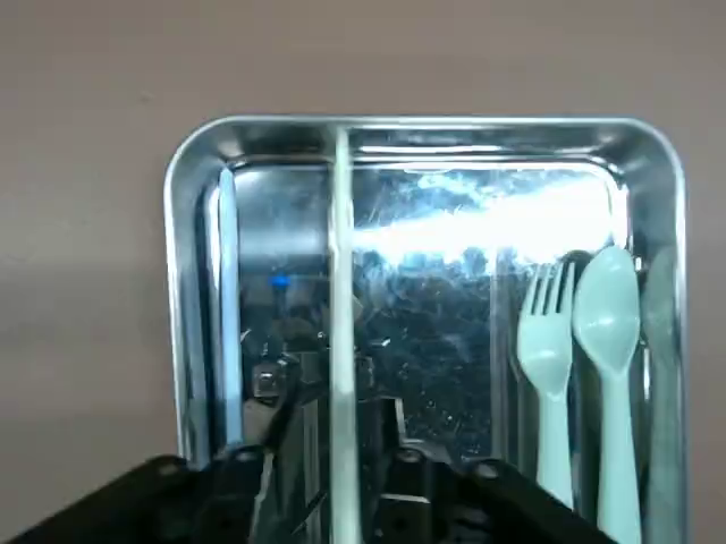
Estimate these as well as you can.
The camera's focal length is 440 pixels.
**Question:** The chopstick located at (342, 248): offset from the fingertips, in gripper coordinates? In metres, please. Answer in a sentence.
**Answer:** Move the gripper 0.001 m to the left, 0.060 m up and 0.026 m forward.

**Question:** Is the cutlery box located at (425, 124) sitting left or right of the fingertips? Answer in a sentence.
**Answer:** Horizontally, the cutlery box located at (425, 124) is offset from the gripper to the right.

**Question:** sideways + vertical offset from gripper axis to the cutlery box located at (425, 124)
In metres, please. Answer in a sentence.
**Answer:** Move the gripper 0.031 m to the right and 0.107 m up.

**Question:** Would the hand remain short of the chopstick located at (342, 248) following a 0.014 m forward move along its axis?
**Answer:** yes

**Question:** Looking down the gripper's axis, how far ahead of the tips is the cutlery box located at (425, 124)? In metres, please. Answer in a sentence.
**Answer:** The approach depth from the fingertips to the cutlery box located at (425, 124) is about 0.027 m.

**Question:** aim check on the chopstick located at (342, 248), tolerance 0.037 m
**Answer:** no

